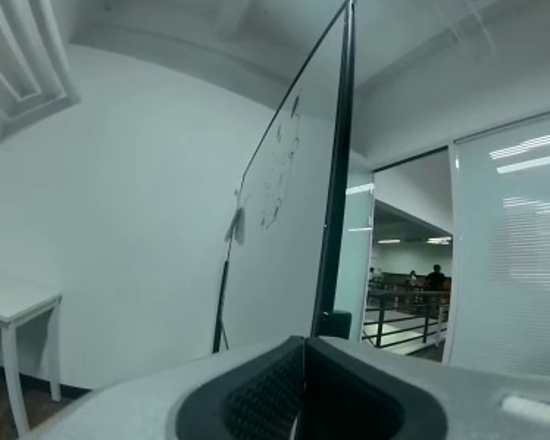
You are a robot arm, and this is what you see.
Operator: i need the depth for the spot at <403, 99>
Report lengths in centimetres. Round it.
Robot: Around 208 cm
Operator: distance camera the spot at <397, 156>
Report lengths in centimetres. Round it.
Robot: Around 202 cm
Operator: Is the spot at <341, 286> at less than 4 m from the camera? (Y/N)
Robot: Y
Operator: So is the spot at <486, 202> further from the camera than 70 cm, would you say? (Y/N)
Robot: Y
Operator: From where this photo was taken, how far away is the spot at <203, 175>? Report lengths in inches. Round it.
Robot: Around 62 in
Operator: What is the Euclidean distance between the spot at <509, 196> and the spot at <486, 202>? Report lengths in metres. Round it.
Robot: Around 0.18 m
